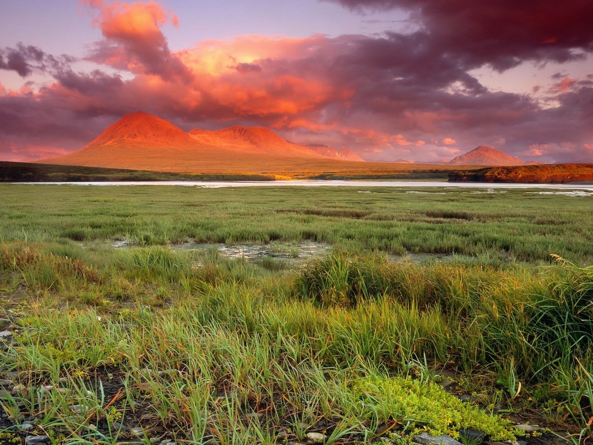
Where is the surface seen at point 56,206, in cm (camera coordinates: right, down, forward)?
(-1694, -115, 2562)

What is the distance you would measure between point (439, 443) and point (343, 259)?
12.6ft

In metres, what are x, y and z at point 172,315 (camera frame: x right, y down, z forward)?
(-1.45, 1.08, 4.23)

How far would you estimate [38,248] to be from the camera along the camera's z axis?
8805mm

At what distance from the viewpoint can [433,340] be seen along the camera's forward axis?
3.75 m

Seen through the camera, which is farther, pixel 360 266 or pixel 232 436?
pixel 360 266

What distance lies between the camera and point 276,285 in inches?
247

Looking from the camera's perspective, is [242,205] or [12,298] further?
[242,205]

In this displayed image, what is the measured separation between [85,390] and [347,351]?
7.58ft

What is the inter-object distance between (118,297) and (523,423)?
5858mm

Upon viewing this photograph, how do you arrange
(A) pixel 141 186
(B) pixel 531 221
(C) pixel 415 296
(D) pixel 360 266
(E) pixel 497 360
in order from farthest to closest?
(A) pixel 141 186 > (B) pixel 531 221 > (D) pixel 360 266 > (C) pixel 415 296 > (E) pixel 497 360

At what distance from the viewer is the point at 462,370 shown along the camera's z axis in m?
3.52

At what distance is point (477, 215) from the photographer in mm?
20656

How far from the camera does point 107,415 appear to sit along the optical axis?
2660mm

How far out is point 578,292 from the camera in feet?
12.2

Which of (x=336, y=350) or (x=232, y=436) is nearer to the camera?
(x=232, y=436)

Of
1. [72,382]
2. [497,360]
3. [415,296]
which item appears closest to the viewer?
[72,382]

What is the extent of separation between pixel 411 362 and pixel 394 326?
1.57 feet

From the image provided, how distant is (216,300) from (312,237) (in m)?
9.16

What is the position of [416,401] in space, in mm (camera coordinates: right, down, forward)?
(933, 1390, 2814)

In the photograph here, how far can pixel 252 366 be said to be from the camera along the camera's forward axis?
3.24 metres

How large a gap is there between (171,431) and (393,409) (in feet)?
5.31

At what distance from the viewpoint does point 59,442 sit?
249 cm
